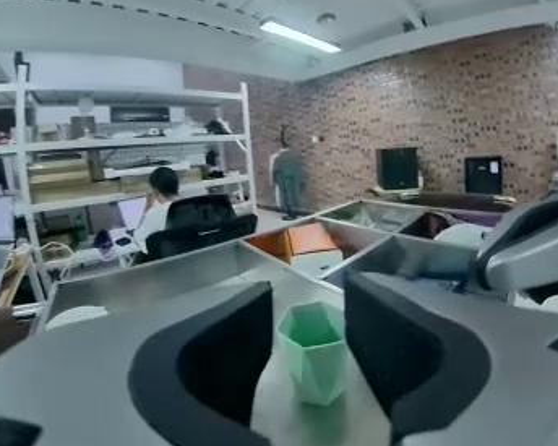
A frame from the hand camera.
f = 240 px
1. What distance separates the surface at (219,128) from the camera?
Roughly 2.44 m
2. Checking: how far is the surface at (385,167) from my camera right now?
Roughly 2.76 m
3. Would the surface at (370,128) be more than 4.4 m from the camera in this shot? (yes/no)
No
